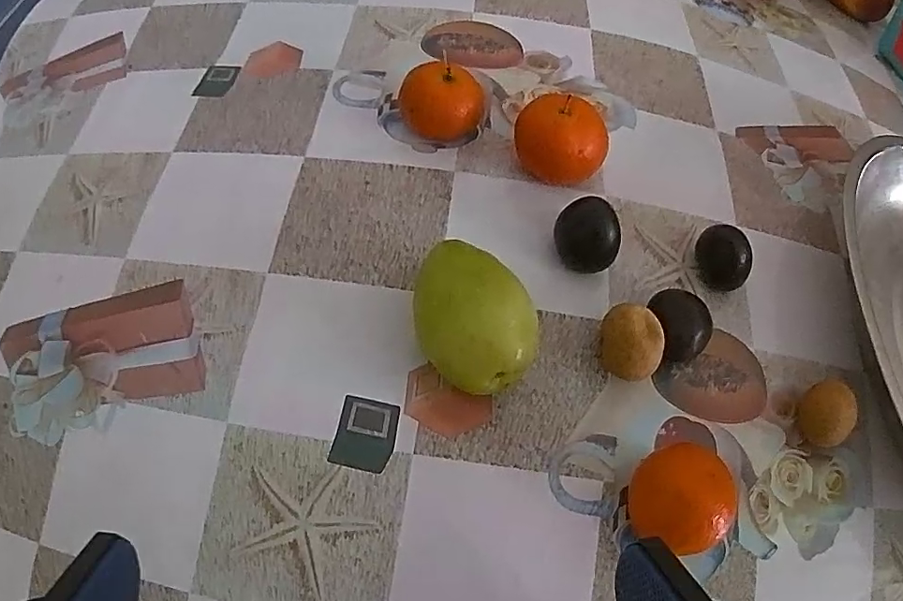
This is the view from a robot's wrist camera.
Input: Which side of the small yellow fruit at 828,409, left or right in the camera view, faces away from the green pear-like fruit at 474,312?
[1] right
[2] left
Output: [1] right
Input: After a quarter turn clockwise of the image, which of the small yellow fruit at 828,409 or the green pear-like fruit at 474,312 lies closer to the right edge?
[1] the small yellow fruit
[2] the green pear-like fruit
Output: [2] the green pear-like fruit
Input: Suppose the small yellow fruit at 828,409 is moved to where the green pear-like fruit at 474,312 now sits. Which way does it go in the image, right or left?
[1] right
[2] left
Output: [2] left
